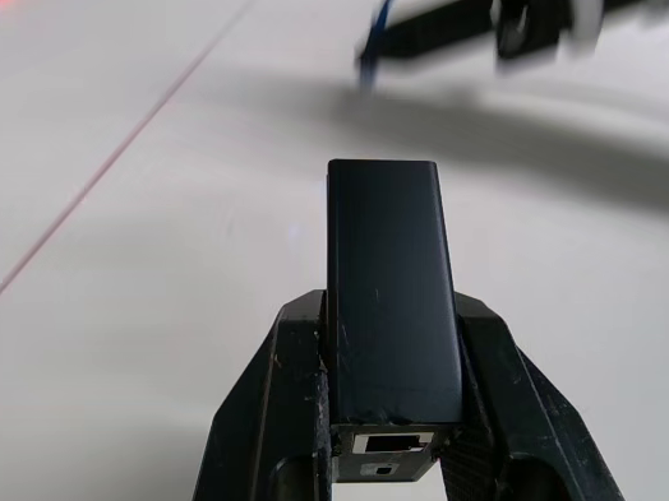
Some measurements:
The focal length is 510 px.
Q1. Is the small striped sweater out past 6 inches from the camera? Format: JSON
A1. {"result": null}

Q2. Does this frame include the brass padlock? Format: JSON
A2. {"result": false}

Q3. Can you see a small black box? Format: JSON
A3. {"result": true}

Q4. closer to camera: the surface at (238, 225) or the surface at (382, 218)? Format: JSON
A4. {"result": "surface at (382, 218)"}

